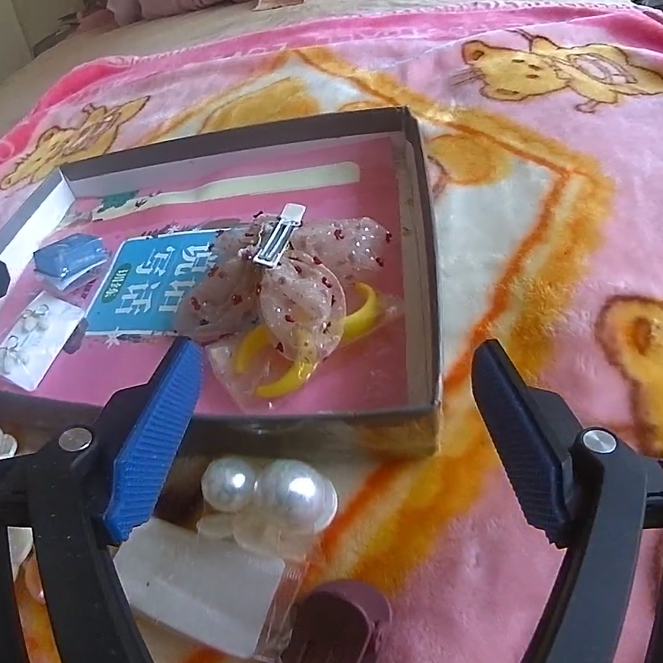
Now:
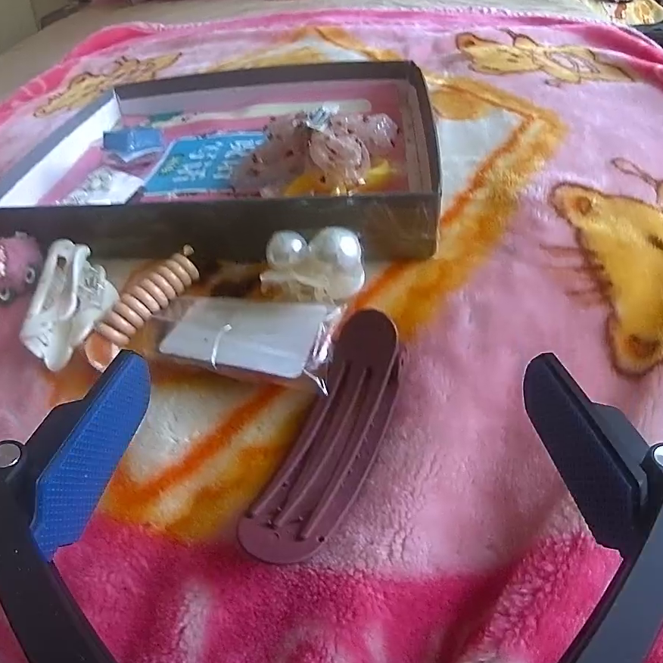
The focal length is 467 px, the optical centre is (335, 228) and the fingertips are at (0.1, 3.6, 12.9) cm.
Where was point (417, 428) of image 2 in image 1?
out of view
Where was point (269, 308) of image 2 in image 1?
[215, 555]
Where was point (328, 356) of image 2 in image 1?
[283, 640]
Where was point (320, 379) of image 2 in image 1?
[276, 660]
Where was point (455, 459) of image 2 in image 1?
out of view
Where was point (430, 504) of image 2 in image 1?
out of view
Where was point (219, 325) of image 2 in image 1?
[162, 567]
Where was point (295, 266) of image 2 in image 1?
[239, 511]
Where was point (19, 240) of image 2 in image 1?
out of view
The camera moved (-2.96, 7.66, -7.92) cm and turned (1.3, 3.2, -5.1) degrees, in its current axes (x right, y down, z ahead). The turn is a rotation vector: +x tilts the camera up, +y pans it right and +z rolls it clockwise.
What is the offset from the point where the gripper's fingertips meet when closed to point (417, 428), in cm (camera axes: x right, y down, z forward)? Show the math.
Same point in image 1: out of view, so can't triangulate
Depth ≈ 16.3 cm
Right of the camera ≈ 3.1 cm
Down from the camera ≈ 7.6 cm
Offset = (right, down, depth) - fingertips = (3.1, 7.6, 16.3) - (0.1, 3.6, 12.9) = (3.0, 4.0, 3.4) cm
Would closing now pinch that exact spot? no
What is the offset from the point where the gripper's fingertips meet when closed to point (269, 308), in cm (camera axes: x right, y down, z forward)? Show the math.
Same point in image 1: (215, 555)
Lens distortion: too large to triangulate
Depth ≈ 20.1 cm
Right of the camera = (x - centre x) * depth / focal length = (269 - 335) * 20.1 / 467 = -2.8 cm
Down from the camera = (y - centre y) * depth / focal length = (308 - 228) * 20.1 / 467 = 3.4 cm
Offset = (right, down, depth) - fingertips = (-2.8, 3.4, 20.1) - (0.1, 3.6, 12.9) = (-2.9, -0.2, 7.2) cm
Would closing now pinch that exact spot? no
